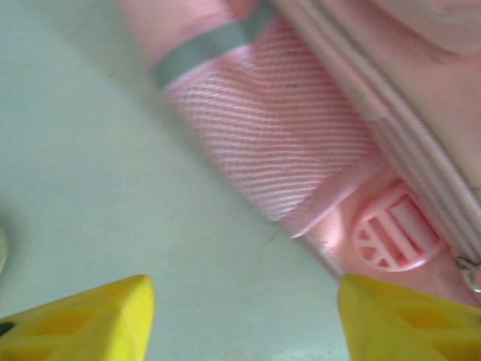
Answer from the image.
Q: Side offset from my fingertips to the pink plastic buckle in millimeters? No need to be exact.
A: 65 mm right
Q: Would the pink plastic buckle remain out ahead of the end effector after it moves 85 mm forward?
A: No
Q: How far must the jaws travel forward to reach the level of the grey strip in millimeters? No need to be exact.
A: 63 mm
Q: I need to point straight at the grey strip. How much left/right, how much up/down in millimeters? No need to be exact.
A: 15 mm left, 68 mm up
